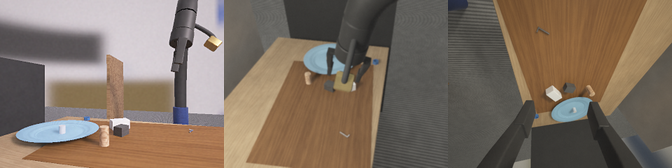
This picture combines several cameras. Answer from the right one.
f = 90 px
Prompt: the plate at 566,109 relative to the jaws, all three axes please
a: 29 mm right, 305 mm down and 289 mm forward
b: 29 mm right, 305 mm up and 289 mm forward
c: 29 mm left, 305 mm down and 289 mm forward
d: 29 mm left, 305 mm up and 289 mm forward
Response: a: 29 mm right, 305 mm down and 289 mm forward

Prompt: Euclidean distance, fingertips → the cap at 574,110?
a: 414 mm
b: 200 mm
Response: a: 414 mm

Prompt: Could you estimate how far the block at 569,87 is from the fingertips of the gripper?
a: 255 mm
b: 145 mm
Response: a: 255 mm

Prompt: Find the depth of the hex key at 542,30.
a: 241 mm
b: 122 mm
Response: a: 241 mm

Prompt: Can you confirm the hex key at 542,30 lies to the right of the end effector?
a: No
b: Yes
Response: a: No

